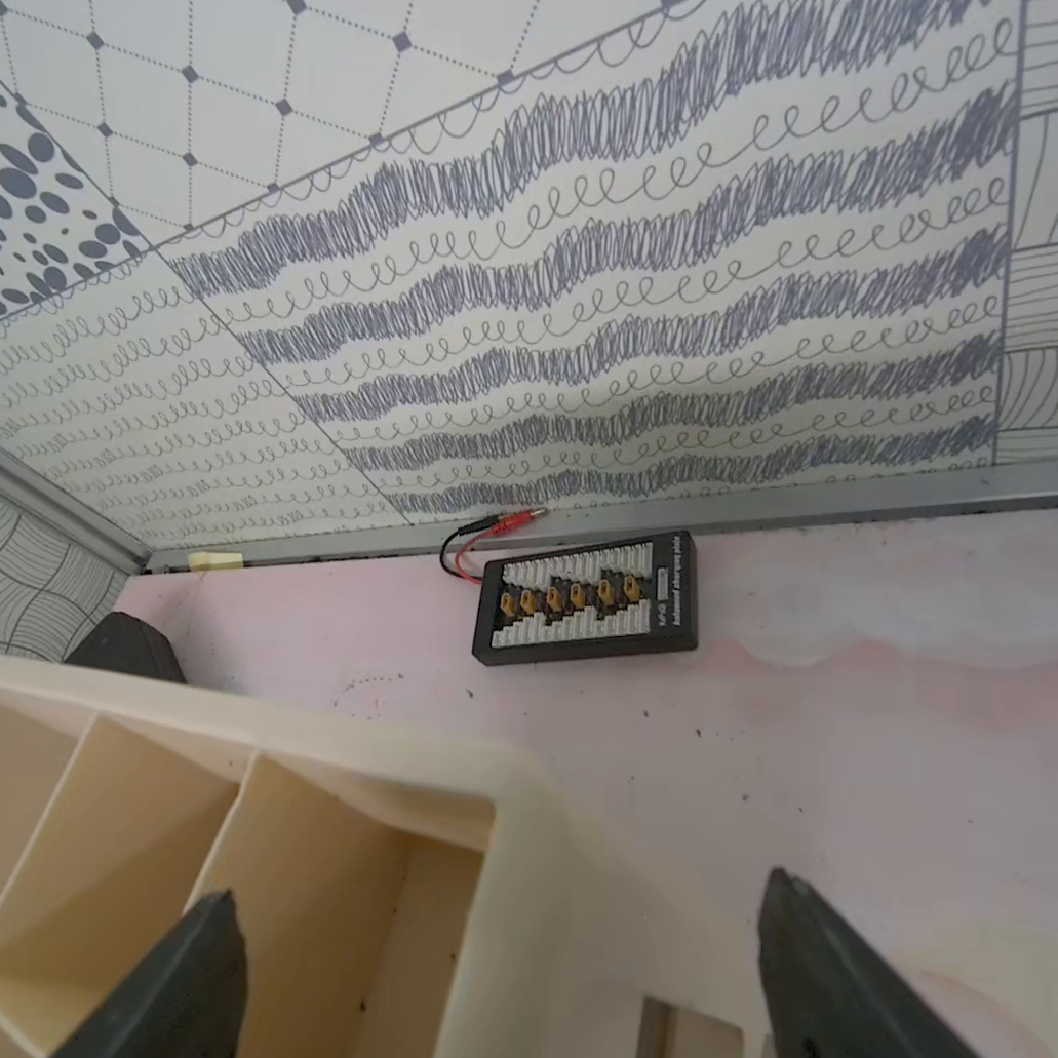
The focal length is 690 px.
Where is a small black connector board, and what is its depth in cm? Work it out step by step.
Pixel: (603, 599)
Endpoints: (479, 606), (695, 590)
Span in pixels = √((695 - 479)² + (606 - 590)²) = 217 px
Real span ≈ 14.2 cm
Depth = focal length × real span / span in pixels = 690 × 14.2 / 217 = 45.2 cm
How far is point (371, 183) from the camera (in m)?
0.333
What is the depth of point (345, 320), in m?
0.411
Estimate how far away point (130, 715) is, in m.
0.143
